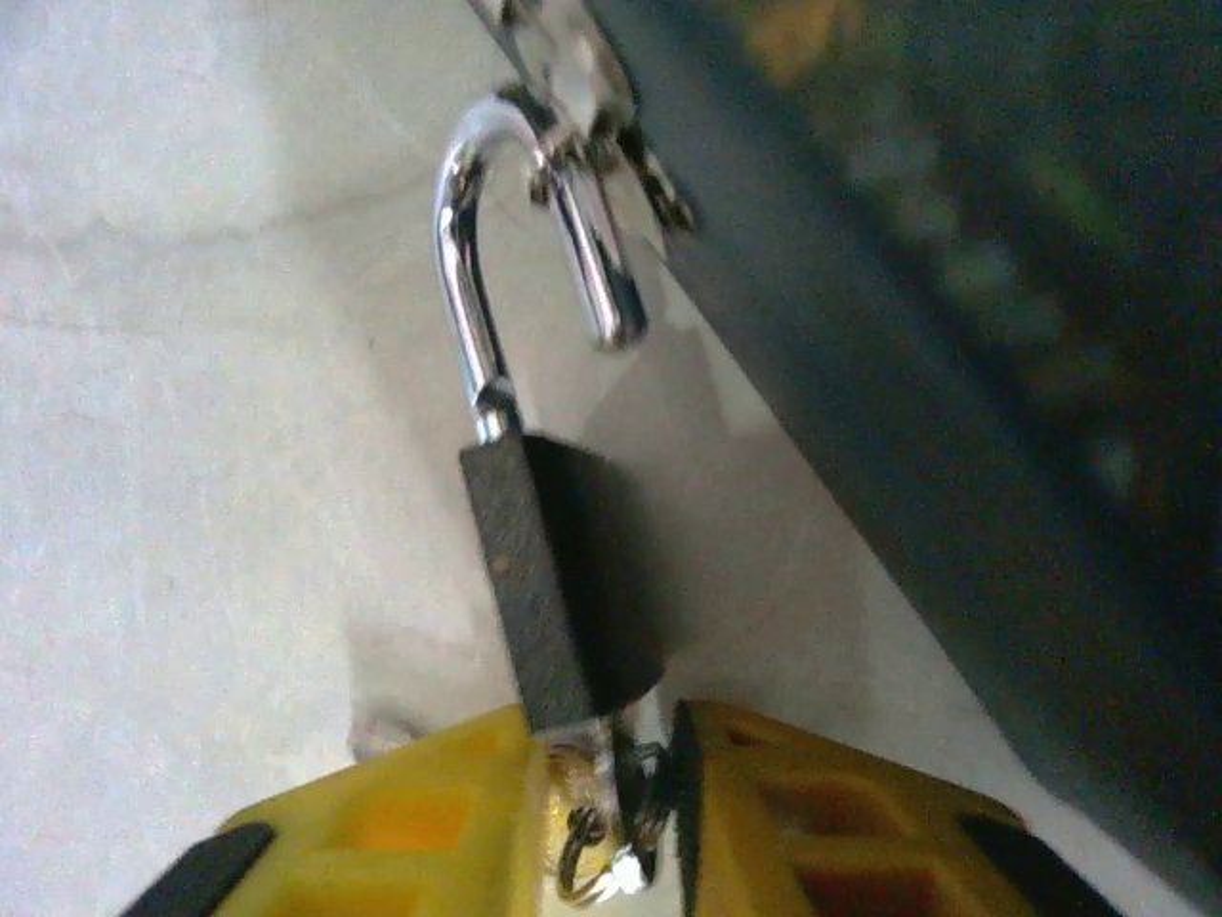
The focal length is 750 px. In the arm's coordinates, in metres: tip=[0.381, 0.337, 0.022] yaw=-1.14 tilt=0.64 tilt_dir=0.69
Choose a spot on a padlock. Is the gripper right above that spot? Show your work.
Padlock: pixel (548, 501)
Going straight down, the gripper lands at: (614, 744)
Offset right in the image ≈ -0.001 m
Offset up in the image ≈ 0.028 m
Image right, in the arm's axes = (cos(yaw), sin(yaw)) = (cos(-1.14), sin(-1.14)) = (0.418, -0.909)
Image up, in the arm's axes = (-sin(yaw), cos(yaw)) = (0.909, 0.418)
Move = offset right * image right + offset up * image up = -0.001 * (0.418, -0.909) + 0.028 * (0.909, 0.418) = (0.025, 0.013) m
Goal = tip + move = (0.381, 0.337) + (0.025, 0.013) = (0.406, 0.350) m
Length of the move = sqrt(0.025^2 + 0.013^2) = 0.028 m
Lined up (within 0.02 m)? 0.028 >= 0.02, so no
